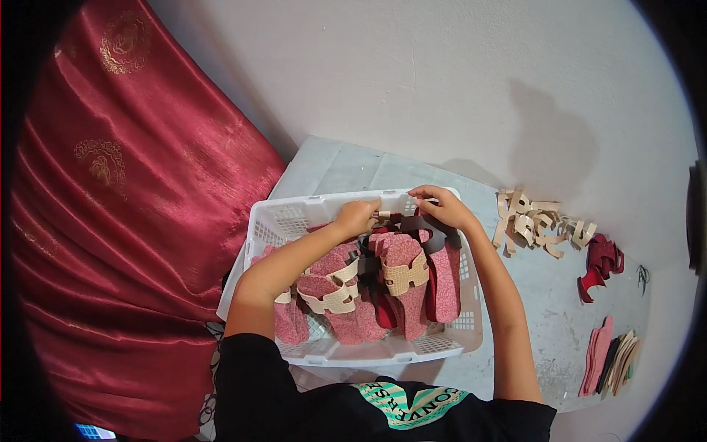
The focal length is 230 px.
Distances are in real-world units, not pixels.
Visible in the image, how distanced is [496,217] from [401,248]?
410 mm

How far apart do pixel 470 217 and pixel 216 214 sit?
2.258ft

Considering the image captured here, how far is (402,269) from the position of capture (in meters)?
0.372

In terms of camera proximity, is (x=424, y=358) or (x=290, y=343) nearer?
(x=424, y=358)

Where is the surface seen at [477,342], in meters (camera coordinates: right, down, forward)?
(0.221, 0.232, 0.334)

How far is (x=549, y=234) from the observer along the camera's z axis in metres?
0.549

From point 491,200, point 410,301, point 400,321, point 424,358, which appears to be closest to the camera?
point 424,358

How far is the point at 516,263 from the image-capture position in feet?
1.747

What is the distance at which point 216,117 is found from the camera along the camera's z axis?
52.7 cm

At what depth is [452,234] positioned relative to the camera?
41.8 cm

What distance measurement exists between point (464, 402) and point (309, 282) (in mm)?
303

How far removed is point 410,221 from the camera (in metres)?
0.432

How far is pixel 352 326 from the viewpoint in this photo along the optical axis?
16.80 inches

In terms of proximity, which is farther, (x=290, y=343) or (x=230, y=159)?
(x=230, y=159)

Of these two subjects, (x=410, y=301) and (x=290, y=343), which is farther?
(x=290, y=343)

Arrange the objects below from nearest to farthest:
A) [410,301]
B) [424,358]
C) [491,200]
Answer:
[424,358] < [410,301] < [491,200]

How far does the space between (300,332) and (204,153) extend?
570mm

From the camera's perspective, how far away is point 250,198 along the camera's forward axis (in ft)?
2.345

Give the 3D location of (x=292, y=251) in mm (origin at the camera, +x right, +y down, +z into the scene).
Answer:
(-105, 52, 347)

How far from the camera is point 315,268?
17.09 inches

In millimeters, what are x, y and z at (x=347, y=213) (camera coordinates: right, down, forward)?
(-23, -9, 447)

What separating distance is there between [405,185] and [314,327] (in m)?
0.473

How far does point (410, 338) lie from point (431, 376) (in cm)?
15.4
